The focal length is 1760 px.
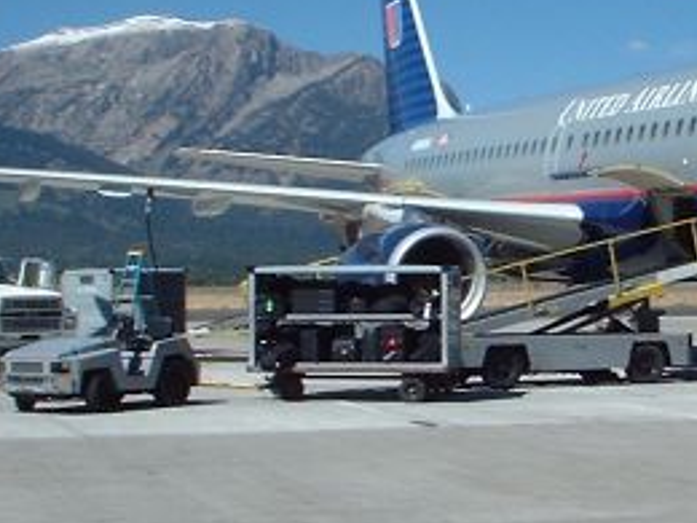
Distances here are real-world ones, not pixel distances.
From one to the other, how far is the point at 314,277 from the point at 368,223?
892cm

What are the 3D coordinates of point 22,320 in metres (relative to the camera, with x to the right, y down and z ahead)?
(-4.70, 0.85, 26.22)

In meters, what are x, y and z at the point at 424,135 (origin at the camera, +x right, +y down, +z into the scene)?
(1.64, -2.71, 37.95)

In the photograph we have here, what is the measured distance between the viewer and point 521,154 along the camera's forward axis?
3153 cm

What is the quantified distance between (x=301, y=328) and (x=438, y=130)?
46.8ft

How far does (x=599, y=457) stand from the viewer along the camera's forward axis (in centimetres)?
1644

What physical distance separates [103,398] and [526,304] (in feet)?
22.4

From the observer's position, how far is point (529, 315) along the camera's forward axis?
2604cm

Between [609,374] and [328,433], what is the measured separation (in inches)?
330

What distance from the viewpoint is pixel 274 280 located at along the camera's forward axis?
78.1ft

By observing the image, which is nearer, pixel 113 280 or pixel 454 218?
pixel 113 280

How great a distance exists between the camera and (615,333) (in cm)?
2562

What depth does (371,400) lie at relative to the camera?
2357cm

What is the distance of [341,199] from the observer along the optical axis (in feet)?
102

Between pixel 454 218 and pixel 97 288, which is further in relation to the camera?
pixel 454 218

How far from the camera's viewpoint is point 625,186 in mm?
26901

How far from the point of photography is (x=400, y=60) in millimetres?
41787

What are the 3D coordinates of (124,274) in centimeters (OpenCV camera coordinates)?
(-295, 17, 2379)

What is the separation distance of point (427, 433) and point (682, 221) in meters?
8.18

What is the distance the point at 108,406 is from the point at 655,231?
28.7 ft
